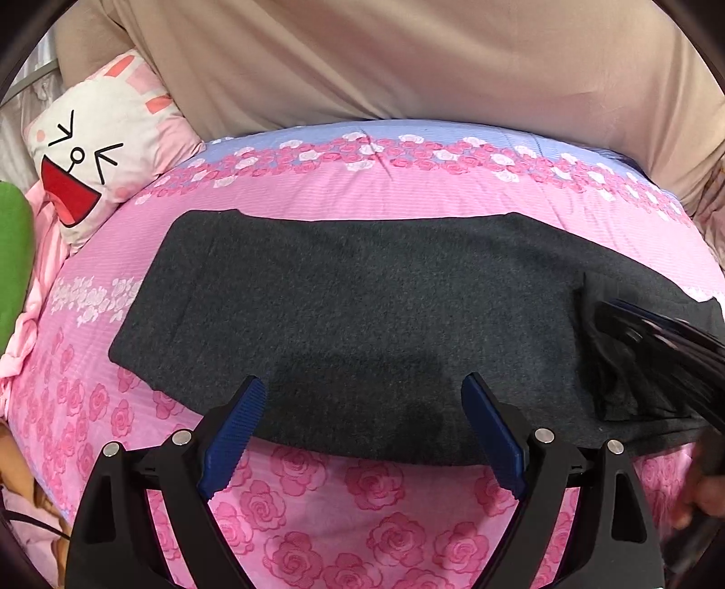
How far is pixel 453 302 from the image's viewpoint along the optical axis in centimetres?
17.7

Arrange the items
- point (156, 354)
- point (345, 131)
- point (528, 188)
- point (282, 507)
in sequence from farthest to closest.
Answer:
1. point (345, 131)
2. point (528, 188)
3. point (156, 354)
4. point (282, 507)

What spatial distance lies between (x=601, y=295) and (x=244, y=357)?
0.857 feet

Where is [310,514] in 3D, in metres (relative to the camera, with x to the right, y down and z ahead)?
(-0.028, 0.109, 0.114)

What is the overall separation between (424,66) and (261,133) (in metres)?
0.327

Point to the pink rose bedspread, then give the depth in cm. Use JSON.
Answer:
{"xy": [317, 507], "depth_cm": 11.7}

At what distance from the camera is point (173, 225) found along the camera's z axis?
0.617ft

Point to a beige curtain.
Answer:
(407, 60)

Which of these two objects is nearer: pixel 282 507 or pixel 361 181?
pixel 282 507

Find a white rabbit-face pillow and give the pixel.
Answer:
[95, 149]

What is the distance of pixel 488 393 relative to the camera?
0.093 m

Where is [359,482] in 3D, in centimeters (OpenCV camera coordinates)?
(-0.2, 9.3, 12.5)

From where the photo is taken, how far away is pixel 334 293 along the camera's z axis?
0.182m

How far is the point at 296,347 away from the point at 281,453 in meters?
0.062

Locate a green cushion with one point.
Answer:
(14, 253)

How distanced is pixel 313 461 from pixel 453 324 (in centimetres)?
11.4

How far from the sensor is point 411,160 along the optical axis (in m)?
0.324

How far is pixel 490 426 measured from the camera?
0.270 ft

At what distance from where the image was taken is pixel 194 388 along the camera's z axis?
13.3 centimetres

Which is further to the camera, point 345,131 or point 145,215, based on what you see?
point 345,131

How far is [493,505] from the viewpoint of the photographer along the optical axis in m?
0.109
